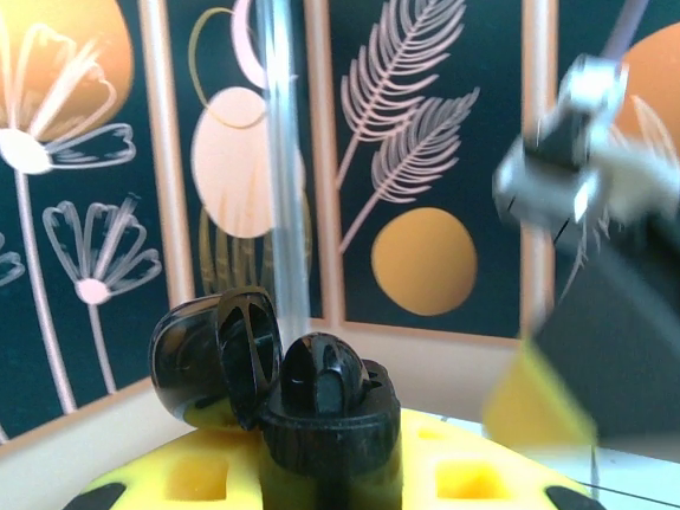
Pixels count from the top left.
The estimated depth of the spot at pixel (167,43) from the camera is 64.5 cm.
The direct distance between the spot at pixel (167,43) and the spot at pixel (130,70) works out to 8.1 cm.
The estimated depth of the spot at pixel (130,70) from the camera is 59.4 cm.
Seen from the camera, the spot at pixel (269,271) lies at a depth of 86.0 cm.
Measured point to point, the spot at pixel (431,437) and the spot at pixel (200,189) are 67.7 cm apart.
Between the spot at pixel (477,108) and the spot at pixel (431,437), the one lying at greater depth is the spot at pixel (477,108).
